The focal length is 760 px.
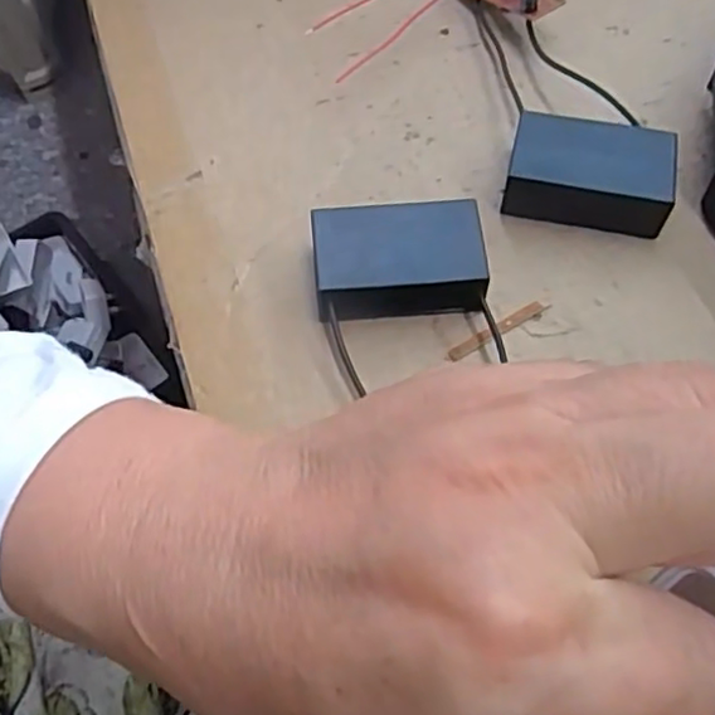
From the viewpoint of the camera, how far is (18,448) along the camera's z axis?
155mm

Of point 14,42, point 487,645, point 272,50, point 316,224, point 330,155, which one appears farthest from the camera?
point 14,42

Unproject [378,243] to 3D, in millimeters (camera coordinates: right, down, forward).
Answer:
(6, -32, 216)

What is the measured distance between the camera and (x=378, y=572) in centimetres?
11.6

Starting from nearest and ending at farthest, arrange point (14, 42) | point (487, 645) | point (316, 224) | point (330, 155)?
point (487, 645), point (316, 224), point (330, 155), point (14, 42)

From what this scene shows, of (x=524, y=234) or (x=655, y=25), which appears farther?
(x=655, y=25)

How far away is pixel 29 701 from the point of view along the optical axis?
12.64 inches

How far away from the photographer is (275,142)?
10.15 inches

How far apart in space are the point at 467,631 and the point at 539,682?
0.040 feet

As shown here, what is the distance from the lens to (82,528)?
5.77 inches

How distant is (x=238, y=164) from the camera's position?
0.834 feet

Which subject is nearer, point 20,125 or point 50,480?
point 50,480

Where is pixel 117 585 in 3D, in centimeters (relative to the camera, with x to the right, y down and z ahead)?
(-4.5, 4.3, 14.3)

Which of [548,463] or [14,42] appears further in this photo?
[14,42]

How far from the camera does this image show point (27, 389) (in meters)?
0.164

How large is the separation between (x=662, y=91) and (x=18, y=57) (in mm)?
1345

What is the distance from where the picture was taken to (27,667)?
12.91 inches

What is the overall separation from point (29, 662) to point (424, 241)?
257 mm

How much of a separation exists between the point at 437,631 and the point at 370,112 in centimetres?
19.8

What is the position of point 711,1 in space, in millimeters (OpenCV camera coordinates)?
(133, -134, 287)

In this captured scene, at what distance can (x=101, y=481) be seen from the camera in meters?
0.151

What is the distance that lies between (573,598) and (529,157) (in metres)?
0.155

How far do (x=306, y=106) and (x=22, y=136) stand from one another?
1.296 meters
